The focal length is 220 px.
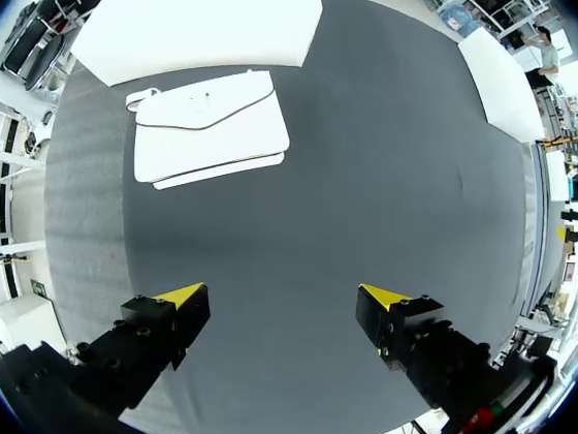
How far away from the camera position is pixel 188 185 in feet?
0.97

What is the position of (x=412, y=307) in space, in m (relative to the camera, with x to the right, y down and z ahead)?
(0.051, 0.037, 0.073)

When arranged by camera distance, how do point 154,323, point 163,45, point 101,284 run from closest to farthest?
point 154,323
point 163,45
point 101,284

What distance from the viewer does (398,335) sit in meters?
0.07

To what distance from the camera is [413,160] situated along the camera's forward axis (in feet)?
1.16

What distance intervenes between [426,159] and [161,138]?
0.45 m

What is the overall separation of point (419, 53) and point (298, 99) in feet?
1.30

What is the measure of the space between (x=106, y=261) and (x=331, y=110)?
463 mm

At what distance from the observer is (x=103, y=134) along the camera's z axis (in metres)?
0.27

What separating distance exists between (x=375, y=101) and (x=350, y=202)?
19.7cm

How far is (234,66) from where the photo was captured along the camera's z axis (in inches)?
11.74

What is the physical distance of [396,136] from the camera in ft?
1.14

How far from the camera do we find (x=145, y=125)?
222 mm

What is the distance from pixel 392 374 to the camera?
1.186 feet

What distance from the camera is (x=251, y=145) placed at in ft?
0.80

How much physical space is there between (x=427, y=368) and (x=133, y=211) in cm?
37.5

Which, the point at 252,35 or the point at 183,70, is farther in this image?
the point at 183,70

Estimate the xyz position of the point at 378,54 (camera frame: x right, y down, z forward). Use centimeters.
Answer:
(19.5, -34.5, 34.2)

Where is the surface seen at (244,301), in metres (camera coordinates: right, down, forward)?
(-0.067, 0.128, 0.310)

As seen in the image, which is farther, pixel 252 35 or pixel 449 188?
pixel 449 188

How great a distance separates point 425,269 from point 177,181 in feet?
1.52

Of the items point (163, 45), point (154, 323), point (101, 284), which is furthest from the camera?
point (101, 284)
